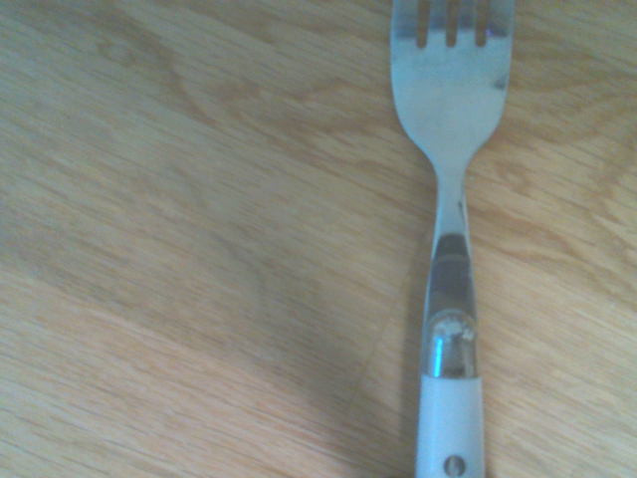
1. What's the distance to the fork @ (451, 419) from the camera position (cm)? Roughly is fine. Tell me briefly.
Roughly 13 centimeters.
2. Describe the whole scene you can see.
A metal fork with a white handle lies on a light brown wood-grain surface, towards the right of the view. The tips of its tines are cut off at the top and the end of its handle at the bottom. The rest of the surface looks clear, and the image is a little blurry.
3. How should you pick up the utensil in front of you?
Grip it firmly by the handle and keep the pointed end away from people.
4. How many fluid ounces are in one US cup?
8 fluid ounces
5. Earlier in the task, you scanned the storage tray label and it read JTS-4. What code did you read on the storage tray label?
The storage tray label read JTS-4.
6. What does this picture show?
It shows a fork with a white handle lying on a wooden surface.
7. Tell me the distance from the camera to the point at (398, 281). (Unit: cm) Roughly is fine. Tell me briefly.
I'd say 14 centimeters.
